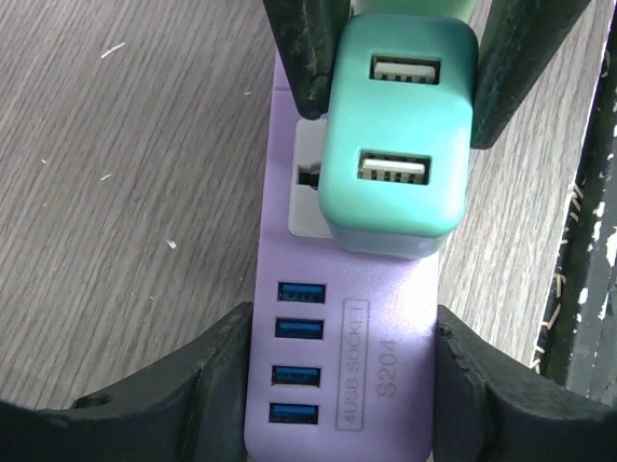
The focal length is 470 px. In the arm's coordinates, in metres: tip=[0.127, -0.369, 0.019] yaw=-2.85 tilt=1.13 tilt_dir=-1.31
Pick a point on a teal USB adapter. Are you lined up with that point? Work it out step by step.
Teal USB adapter: at (393, 177)
Going straight down, the gripper lands at: (339, 317)
Gap right in the image ≈ 0.005 m
Gap up in the image ≈ 0.015 m
Image right, in the arm's axes = (cos(yaw), sin(yaw)) = (cos(-2.85), sin(-2.85)) = (-0.958, -0.287)
Image up, in the arm's axes = (-sin(yaw), cos(yaw)) = (0.287, -0.958)
Move = gap right × image right + gap up × image up = 0.005 × (-0.958, -0.287) + 0.015 × (0.287, -0.958) = (0.000, -0.016) m
Goal = tip + move = (0.127, -0.369) + (0.000, -0.016) = (0.127, -0.385) m
Distance to move = √(0.000² + (-0.016)²) = 0.016 m
Lined up (within 0.02 m)? 0.016 < 0.02, so yes
